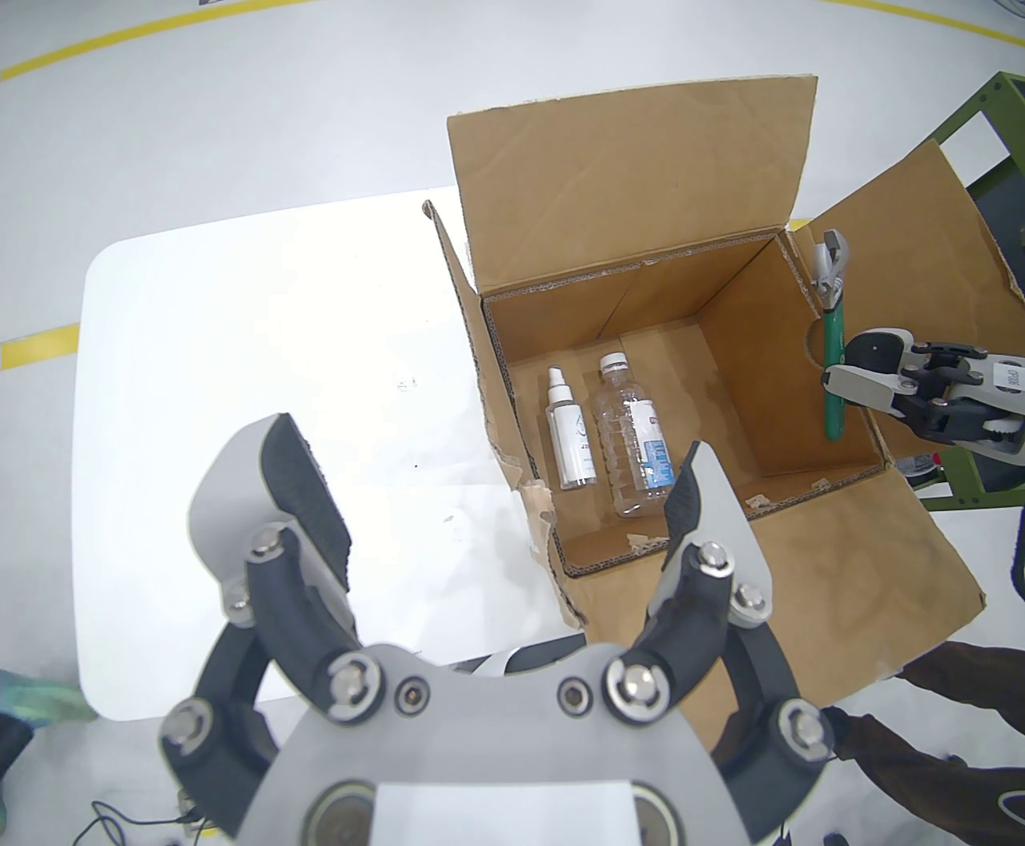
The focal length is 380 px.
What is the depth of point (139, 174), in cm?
120.1
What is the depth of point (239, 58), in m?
1.332
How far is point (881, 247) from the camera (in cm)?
29.2
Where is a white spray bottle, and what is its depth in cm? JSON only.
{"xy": [572, 435], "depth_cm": 41.6}
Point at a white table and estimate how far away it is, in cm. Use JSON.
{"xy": [282, 320], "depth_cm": 47.3}
